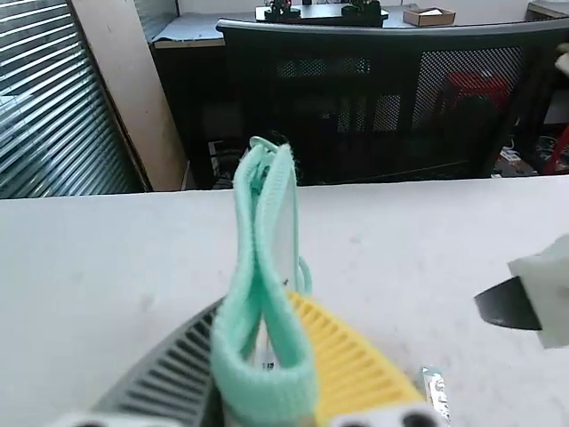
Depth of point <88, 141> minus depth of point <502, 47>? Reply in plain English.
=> It's 0.474 metres farther away.
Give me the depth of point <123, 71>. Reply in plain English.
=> The depth is 1.001 metres.
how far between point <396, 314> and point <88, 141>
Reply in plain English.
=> 0.880 metres or so.
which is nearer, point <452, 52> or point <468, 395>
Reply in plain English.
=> Point <468, 395>.
